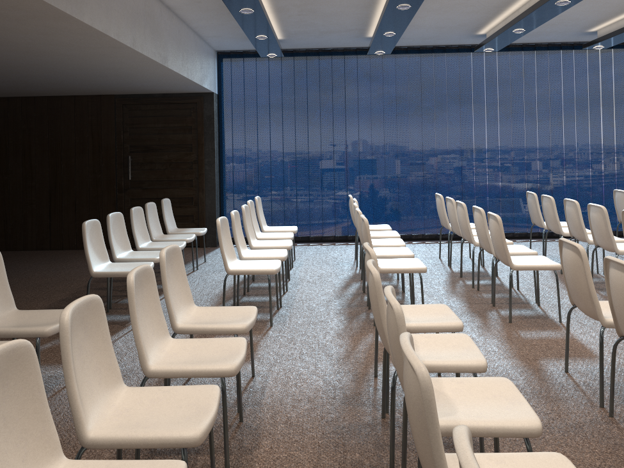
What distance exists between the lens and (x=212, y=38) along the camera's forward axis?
778 centimetres

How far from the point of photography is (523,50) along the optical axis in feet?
28.4

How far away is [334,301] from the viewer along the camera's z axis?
5654 mm

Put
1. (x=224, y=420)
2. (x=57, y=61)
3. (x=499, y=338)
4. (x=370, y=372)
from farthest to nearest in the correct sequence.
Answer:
1. (x=57, y=61)
2. (x=499, y=338)
3. (x=370, y=372)
4. (x=224, y=420)

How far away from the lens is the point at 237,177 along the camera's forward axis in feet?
29.8

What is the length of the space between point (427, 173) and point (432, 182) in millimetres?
178

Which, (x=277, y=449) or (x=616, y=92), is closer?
(x=277, y=449)

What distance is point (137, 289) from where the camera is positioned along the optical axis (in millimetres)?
2880

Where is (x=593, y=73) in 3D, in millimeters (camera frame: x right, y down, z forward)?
(4517, -2543, 8688)

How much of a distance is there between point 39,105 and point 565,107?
27.6 feet

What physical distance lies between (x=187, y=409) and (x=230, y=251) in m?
2.95

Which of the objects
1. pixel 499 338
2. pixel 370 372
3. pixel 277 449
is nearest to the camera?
pixel 277 449

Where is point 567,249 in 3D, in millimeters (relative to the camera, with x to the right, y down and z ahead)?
(1551, 90, 3456)

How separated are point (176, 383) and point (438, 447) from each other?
259cm

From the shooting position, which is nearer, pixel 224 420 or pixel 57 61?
pixel 224 420

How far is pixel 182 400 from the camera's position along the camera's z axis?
2417 mm

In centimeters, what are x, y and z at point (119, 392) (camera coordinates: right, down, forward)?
(-80, 65, 246)

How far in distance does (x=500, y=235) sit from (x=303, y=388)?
89.4 inches

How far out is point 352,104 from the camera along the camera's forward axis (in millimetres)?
8870

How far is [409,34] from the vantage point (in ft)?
25.6

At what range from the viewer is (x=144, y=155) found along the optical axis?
8875 mm

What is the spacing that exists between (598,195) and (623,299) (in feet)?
22.8

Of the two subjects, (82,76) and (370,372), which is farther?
(82,76)
